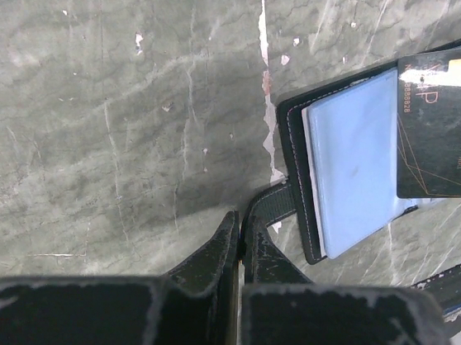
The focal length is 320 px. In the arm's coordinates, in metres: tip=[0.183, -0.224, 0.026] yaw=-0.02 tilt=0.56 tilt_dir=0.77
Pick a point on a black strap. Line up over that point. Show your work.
Black strap: at (274, 202)
Spot straight below the gripper: (247, 203)
Error right in the image ~ 0.014 m
Error up in the image ~ -0.002 m
Image right, in the arm's axes = (cos(yaw), sin(yaw)) = (cos(-0.02), sin(-0.02)) = (1.000, -0.020)
Image up, in the arm's axes = (-sin(yaw), cos(yaw)) = (0.020, 1.000)
Move = error right * image right + error up * image up = 0.014 * (1.000, -0.020) + (-0.002) * (0.020, 1.000) = (0.014, -0.002) m
Target = tip + move = (0.183, -0.224) + (0.014, -0.002) = (0.197, -0.226) m
Distance to move = sqrt(0.014**2 + (-0.002)**2) = 0.014 m
Already lined up (within 0.02 m)? 0.014 < 0.02, so yes
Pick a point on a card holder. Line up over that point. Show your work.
Card holder: at (353, 165)
Spot straight below the gripper: (247, 203)
Error right in the image ~ 0.055 m
Error up in the image ~ 0.015 m
Image right, in the arm's axes = (cos(yaw), sin(yaw)) = (cos(-0.02), sin(-0.02)) = (1.000, -0.020)
Image up, in the arm's axes = (-sin(yaw), cos(yaw)) = (0.020, 1.000)
Move = error right * image right + error up * image up = 0.055 * (1.000, -0.020) + 0.015 * (0.020, 1.000) = (0.055, 0.014) m
Target = tip + move = (0.183, -0.224) + (0.055, 0.014) = (0.238, -0.210) m
Distance to move = sqrt(0.055**2 + 0.014**2) = 0.057 m
Already lined up (within 0.02 m)? 0.057 >= 0.02, so no
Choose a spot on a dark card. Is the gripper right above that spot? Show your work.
Dark card: at (450, 124)
Spot straight below the gripper: (247, 203)
Error right in the image ~ 0.101 m
Error up in the image ~ 0.036 m
Image right, in the arm's axes = (cos(yaw), sin(yaw)) = (cos(-0.02), sin(-0.02)) = (1.000, -0.020)
Image up, in the arm's axes = (-sin(yaw), cos(yaw)) = (0.020, 1.000)
Move = error right * image right + error up * image up = 0.101 * (1.000, -0.020) + 0.036 * (0.020, 1.000) = (0.102, 0.034) m
Target = tip + move = (0.183, -0.224) + (0.102, 0.034) = (0.285, -0.190) m
Distance to move = sqrt(0.102**2 + 0.034**2) = 0.108 m
Lined up (within 0.02 m)? 0.108 >= 0.02, so no
